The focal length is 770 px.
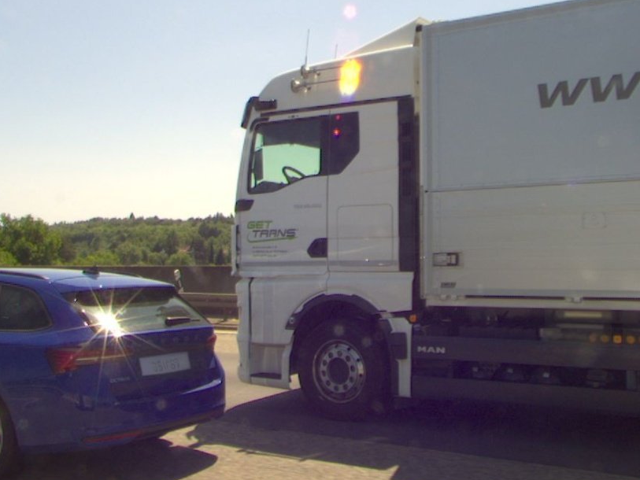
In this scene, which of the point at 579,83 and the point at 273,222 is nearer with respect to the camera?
the point at 579,83

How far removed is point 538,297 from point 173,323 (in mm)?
3056

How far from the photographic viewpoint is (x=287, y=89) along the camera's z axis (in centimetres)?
815

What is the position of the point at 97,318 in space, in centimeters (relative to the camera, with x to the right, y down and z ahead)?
(-150, 51, 516)

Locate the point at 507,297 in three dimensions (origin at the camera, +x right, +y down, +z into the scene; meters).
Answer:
(1.61, 0.47, 6.66)

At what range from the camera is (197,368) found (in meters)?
5.48

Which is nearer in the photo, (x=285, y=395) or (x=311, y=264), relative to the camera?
(x=311, y=264)

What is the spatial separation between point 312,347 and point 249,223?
1.46 meters

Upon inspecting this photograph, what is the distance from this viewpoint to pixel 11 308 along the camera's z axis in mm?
5587

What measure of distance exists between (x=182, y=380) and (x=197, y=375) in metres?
0.17

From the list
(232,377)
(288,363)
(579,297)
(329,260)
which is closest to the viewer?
(232,377)

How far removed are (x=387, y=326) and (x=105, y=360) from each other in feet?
11.9

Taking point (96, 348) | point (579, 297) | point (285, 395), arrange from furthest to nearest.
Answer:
point (285, 395), point (579, 297), point (96, 348)

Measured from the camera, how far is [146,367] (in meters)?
5.10

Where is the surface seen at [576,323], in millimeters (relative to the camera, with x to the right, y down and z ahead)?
(2238, 705, 6767)

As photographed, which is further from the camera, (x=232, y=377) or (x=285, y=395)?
(x=285, y=395)

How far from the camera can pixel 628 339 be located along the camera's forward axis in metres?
6.21

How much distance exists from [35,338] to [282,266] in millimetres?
3156

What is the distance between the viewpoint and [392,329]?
7.74 metres

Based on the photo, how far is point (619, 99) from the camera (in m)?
6.30

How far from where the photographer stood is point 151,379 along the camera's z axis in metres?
5.11

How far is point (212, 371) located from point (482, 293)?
2.52 meters

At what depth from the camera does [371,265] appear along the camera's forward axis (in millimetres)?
7401
